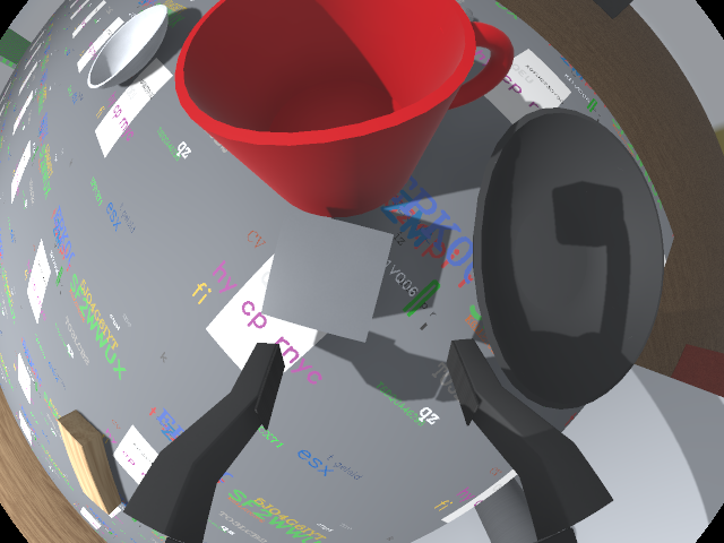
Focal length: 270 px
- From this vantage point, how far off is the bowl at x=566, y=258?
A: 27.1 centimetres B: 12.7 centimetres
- B
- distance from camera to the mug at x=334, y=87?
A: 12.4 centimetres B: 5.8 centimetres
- A
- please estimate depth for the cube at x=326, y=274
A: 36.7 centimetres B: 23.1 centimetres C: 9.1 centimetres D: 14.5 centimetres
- C
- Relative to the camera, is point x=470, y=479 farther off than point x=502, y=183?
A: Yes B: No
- A
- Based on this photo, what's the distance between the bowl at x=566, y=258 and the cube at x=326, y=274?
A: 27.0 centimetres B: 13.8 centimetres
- B
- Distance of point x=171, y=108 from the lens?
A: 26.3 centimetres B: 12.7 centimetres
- B
